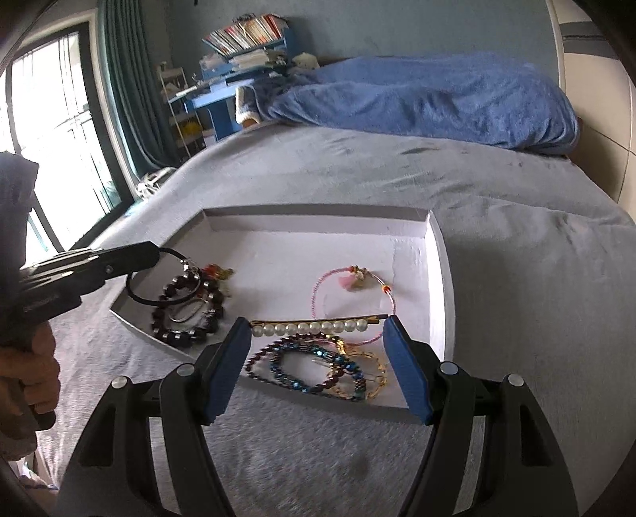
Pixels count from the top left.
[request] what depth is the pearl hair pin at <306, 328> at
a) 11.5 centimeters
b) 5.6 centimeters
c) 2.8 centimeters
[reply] a)
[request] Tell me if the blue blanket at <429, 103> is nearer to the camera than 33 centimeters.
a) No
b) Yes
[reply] a)
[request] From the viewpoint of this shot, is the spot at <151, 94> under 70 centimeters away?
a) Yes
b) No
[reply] b)
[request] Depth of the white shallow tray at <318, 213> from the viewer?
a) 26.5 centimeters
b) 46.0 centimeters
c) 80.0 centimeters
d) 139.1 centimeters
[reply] a)
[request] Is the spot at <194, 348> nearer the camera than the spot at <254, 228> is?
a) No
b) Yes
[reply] b)
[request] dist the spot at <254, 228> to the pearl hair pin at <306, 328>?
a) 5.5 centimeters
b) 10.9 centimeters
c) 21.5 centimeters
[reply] c)
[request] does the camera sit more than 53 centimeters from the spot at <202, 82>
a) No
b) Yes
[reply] b)
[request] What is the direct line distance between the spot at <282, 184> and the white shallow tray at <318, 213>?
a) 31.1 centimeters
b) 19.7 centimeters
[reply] b)
